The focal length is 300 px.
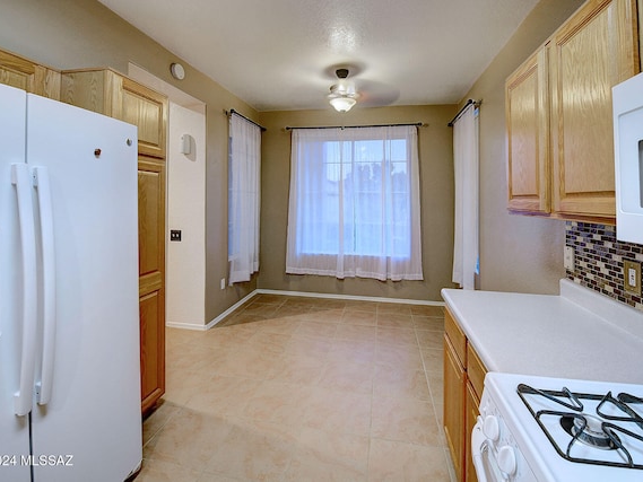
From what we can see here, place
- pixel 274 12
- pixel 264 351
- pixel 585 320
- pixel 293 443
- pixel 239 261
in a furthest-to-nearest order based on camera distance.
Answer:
pixel 239 261 > pixel 264 351 > pixel 274 12 > pixel 293 443 > pixel 585 320

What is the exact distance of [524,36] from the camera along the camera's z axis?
210 cm

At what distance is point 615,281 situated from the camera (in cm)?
125

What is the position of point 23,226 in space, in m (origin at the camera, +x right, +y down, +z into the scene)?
(-0.96, -0.05, 1.01)

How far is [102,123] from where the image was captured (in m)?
1.32

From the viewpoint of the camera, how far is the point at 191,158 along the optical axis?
10.8 ft

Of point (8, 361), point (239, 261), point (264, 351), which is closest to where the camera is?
point (8, 361)

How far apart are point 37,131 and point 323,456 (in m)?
1.94

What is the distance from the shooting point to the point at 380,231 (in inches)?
160

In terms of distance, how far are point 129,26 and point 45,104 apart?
1697 mm

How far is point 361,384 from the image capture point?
2315 millimetres

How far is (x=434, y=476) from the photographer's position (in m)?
1.48

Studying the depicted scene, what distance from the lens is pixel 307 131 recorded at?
4.23 metres

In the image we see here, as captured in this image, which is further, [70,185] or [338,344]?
[338,344]

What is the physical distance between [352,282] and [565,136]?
342cm

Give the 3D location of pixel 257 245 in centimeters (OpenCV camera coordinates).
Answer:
(-91, 6, 432)

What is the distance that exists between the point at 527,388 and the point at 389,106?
3964mm

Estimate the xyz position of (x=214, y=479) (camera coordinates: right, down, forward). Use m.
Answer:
(-0.53, 1.20, 1.53)

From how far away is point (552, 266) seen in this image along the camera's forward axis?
1748 millimetres

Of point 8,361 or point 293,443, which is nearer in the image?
point 8,361

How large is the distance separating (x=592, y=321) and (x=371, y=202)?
2975mm

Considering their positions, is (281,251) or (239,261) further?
(281,251)

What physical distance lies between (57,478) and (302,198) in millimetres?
3526
